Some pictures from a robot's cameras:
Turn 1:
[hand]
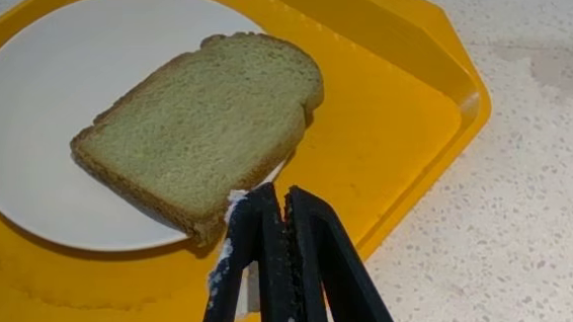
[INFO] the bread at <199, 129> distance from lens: 0.375 m.
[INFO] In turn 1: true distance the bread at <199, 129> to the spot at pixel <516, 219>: 0.189 m.
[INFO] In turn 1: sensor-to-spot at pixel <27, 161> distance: 0.379 m.
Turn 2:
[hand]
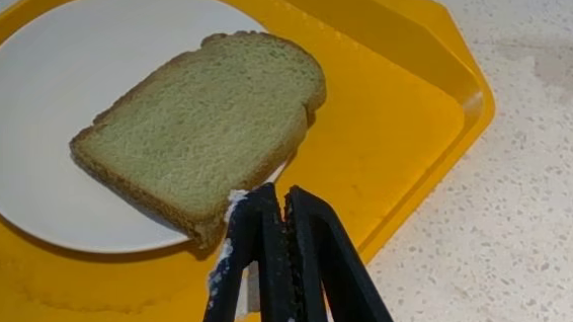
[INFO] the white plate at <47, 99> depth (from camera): 0.402 m.
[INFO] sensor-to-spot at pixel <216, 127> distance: 0.372 m.
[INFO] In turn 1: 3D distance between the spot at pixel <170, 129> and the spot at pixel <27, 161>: 0.089 m.
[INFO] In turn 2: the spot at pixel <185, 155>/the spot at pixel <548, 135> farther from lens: The spot at pixel <548, 135>.
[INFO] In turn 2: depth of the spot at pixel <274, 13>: 0.488 m.
